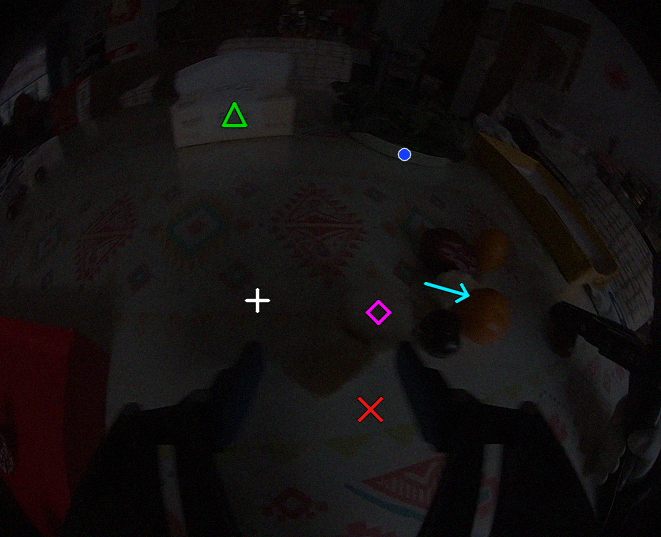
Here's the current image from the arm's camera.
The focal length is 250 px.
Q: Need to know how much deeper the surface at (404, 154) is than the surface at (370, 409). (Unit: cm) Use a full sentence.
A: In this image, the surface at (404, 154) is behind the surface at (370, 409) by roughly 14.5 cm.
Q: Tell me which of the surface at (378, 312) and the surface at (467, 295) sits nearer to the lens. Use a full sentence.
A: Looking at the surface at (378, 312) and the surface at (467, 295), what sits nearer the lens is the surface at (378, 312).
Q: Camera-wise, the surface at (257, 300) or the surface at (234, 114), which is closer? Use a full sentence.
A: Looking at the surface at (257, 300) and the surface at (234, 114), what sits nearer the lens is the surface at (257, 300).
